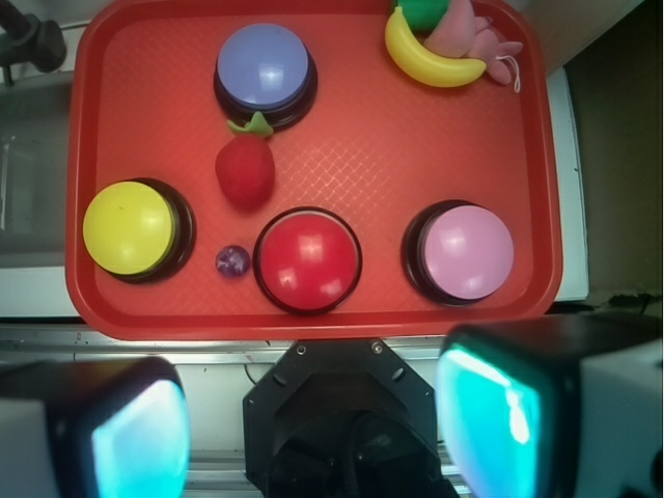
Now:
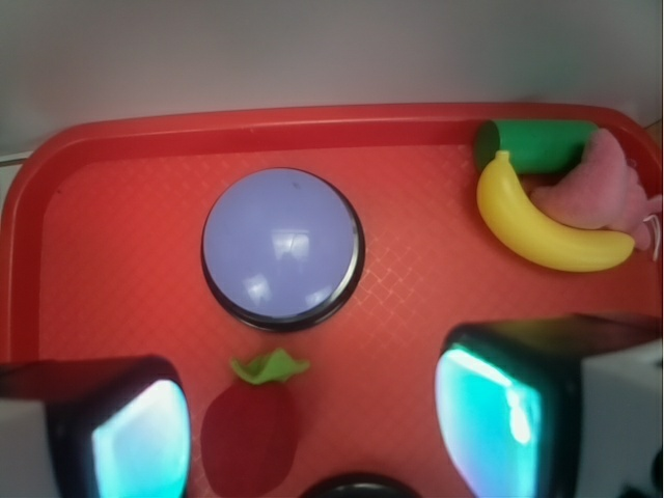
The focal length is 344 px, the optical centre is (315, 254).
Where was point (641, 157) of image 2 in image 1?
[505, 24]
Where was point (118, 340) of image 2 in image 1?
[154, 129]
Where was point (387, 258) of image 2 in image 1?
[330, 82]
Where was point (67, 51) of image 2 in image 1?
out of view
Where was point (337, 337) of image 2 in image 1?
[297, 128]
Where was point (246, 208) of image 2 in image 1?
[241, 35]
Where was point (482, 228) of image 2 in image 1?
[393, 67]
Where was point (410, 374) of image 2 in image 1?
[343, 152]
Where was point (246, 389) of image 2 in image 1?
[239, 139]
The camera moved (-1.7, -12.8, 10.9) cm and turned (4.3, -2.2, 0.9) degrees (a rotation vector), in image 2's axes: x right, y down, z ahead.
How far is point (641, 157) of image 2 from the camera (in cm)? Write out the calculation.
In image 1: (505, 24)
Lens distortion: too large to triangulate
Depth by eye ≈ 18.3 cm
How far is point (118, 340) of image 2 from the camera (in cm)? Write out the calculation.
In image 1: (154, 129)
Lens distortion: small
Corrected for the turn = (154, 129) rotated by (-4.3, 2.2, -0.9) degrees = (172, 162)
Shift in y = 162 − 340 = -178 px
Pixels from centre = 162 − 254 = -92 px
Depth = (focal length × move down − pixels from centre × move ahead) ÷ shift = (344 × (-12.8) − (-92) × 10.9) ÷ (-178) = (-4403.2 − (-1002.8)) ÷ (-178) = -3400.4 ÷ (-178) = 19.1 cm
